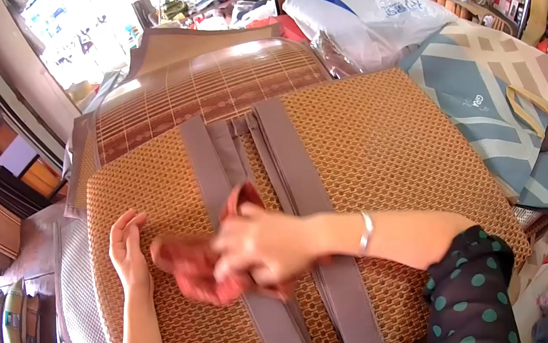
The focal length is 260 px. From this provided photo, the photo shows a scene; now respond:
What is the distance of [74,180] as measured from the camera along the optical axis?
1.664 ft

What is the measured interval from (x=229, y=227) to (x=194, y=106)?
0.34m

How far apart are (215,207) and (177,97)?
31.6 centimetres

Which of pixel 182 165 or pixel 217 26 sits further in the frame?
pixel 217 26

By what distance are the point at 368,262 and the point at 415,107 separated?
13.04 inches

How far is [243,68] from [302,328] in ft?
1.83

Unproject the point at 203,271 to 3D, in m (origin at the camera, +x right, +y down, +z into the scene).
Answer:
(-0.093, 0.131, 0.319)

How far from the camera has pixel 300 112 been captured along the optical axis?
0.49m

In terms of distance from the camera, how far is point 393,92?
0.49 metres

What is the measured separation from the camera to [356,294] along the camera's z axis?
0.31 meters

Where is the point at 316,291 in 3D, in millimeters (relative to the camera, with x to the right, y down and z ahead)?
(59, 163, 328)

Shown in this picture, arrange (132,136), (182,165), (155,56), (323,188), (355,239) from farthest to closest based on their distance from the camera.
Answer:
(155,56) > (132,136) > (182,165) > (323,188) > (355,239)

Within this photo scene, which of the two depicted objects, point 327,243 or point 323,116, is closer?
point 327,243

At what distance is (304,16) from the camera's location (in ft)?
2.24

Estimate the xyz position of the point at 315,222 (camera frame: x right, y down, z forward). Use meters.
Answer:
(0.055, 0.065, 0.332)

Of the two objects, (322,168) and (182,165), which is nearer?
(322,168)

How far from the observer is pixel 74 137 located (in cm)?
53.2

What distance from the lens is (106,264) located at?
0.38 m

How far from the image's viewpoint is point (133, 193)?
0.44 metres

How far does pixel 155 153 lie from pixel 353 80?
434 mm

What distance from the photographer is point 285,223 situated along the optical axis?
0.33 metres

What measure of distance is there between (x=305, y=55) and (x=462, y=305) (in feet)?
2.03

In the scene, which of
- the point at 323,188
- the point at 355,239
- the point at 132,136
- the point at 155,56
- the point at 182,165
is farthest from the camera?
the point at 155,56
